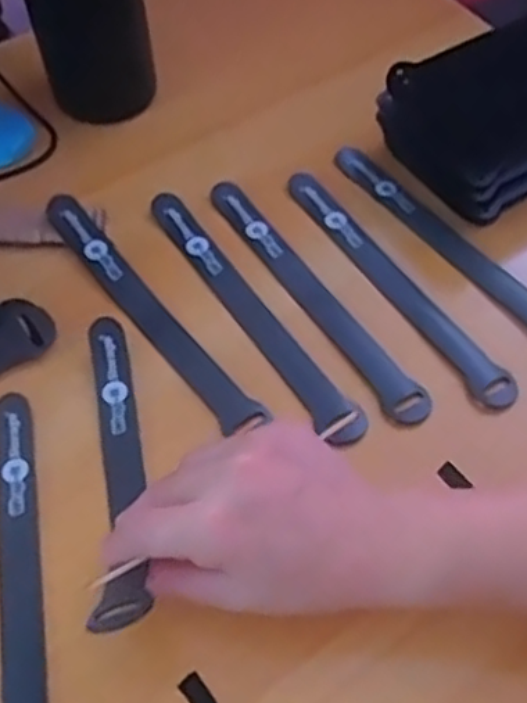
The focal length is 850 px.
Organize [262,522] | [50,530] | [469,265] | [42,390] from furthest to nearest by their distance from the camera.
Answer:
[469,265] → [42,390] → [50,530] → [262,522]

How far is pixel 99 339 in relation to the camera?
47.0 cm

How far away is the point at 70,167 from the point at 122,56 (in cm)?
8.2

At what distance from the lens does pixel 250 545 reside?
33.4cm

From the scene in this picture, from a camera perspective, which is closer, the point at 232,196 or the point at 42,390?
the point at 42,390

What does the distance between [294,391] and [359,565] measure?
0.437 ft

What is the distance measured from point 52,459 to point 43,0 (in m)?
0.292

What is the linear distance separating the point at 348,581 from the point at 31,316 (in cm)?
23.5

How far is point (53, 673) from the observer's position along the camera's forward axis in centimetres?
37.3

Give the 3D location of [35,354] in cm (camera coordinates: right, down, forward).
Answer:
(-12.3, 0.3, 47.0)

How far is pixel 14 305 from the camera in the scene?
47.1cm

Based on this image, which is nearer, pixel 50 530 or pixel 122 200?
pixel 50 530

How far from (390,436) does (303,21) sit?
0.440 meters

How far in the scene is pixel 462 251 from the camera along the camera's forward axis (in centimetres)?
51.1

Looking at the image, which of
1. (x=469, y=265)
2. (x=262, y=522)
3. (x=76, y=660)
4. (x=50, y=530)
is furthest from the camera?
(x=469, y=265)

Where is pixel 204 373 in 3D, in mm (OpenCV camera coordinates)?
(-32, 13, 465)

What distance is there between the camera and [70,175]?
553 millimetres

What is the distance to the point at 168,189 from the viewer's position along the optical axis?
0.547 metres

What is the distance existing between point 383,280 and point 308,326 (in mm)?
60

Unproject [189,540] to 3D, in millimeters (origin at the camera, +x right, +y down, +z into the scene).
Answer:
(-30, 76, 338)

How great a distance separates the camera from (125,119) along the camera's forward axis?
0.593 metres

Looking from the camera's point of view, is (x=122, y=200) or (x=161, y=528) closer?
(x=161, y=528)

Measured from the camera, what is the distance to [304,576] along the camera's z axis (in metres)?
0.338
